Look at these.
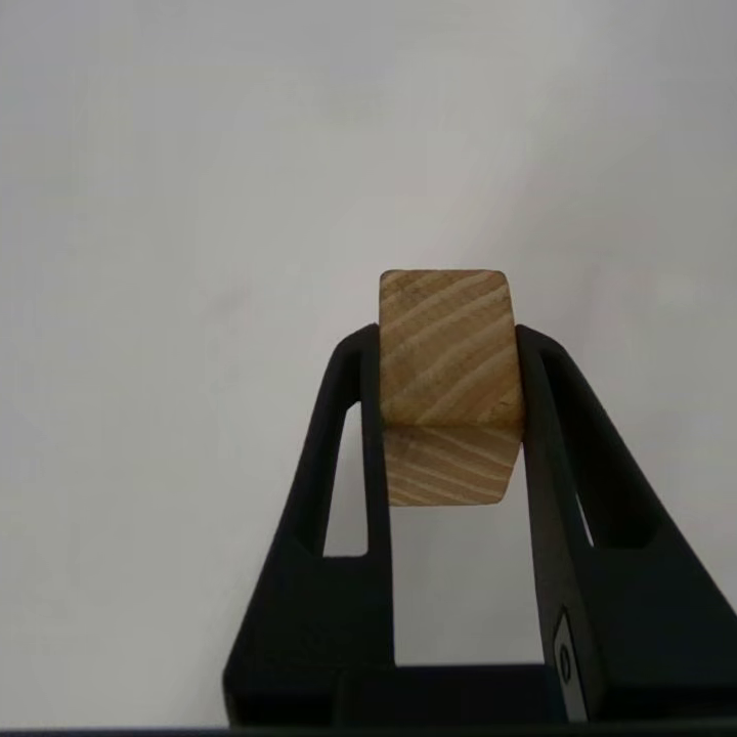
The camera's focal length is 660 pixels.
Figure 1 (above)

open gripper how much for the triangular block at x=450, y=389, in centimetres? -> 2.5
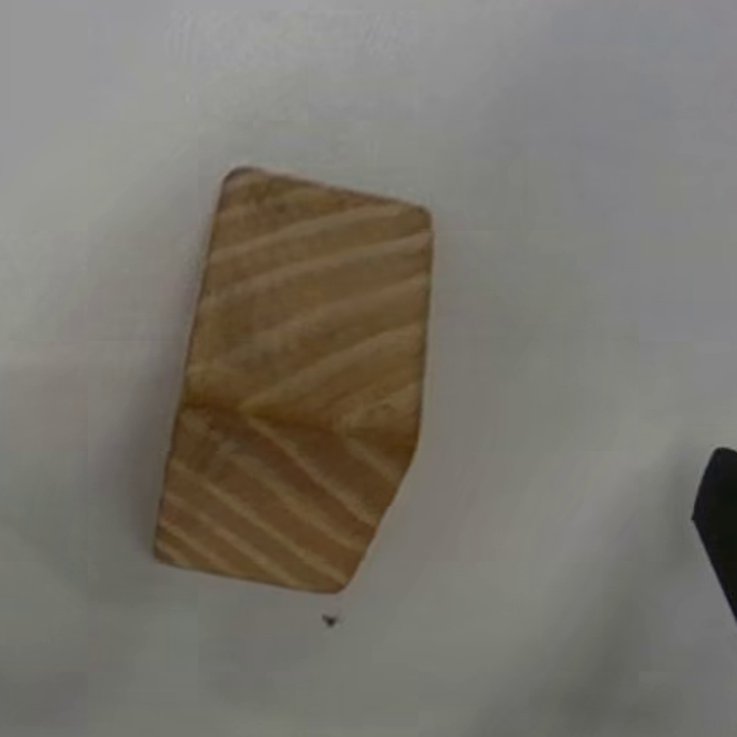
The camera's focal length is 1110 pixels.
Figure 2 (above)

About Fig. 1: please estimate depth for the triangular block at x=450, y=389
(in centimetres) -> 11.9
